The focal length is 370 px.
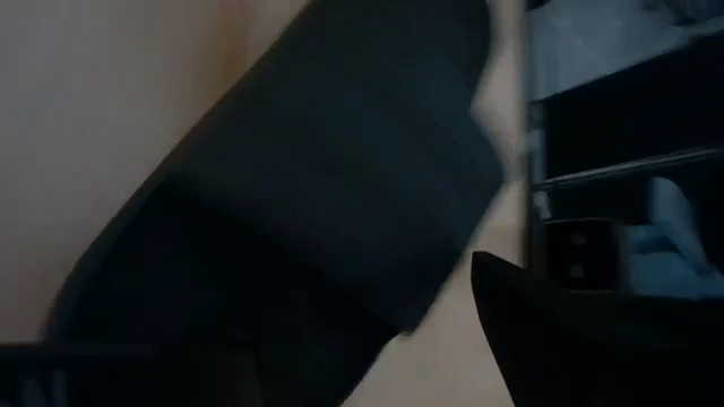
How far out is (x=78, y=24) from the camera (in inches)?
4.25

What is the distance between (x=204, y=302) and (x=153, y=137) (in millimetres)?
56

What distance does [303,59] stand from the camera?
123 millimetres

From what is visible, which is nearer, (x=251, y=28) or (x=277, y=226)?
(x=277, y=226)

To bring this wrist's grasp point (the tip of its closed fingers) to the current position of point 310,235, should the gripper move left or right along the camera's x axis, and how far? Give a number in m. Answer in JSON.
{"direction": "left", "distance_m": 0.026}

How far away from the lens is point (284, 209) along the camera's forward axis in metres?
0.105

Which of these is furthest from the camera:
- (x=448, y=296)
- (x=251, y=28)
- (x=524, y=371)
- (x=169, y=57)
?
(x=448, y=296)

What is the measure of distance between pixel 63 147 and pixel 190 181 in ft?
0.126

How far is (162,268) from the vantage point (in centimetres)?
9.9

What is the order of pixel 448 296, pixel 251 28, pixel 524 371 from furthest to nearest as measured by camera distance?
1. pixel 448 296
2. pixel 251 28
3. pixel 524 371

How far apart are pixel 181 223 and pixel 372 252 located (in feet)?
0.185

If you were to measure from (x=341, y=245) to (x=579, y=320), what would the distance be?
6.6 centimetres

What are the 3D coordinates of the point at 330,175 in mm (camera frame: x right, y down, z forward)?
(-10, -10, 114)

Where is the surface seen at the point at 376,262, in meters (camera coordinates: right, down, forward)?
(0.004, 0.018, 0.116)

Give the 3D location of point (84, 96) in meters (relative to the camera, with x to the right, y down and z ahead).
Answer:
(-0.082, -0.032, 0.106)

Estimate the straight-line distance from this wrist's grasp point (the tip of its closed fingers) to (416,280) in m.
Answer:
0.015

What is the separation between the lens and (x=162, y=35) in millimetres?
122

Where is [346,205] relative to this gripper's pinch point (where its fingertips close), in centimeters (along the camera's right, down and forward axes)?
(-1.6, -2.0, 0.4)

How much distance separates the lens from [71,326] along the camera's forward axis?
0.089 meters

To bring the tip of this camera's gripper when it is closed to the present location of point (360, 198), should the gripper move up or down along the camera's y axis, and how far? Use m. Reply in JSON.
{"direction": "up", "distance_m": 0.022}

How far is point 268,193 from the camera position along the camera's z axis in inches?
4.11

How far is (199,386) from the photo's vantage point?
0.138ft

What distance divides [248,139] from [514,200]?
0.645 ft

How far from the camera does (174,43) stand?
0.125 metres

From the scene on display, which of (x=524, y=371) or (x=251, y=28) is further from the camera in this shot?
(x=251, y=28)

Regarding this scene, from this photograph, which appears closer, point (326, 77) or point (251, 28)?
point (326, 77)

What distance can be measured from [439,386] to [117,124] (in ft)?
0.570
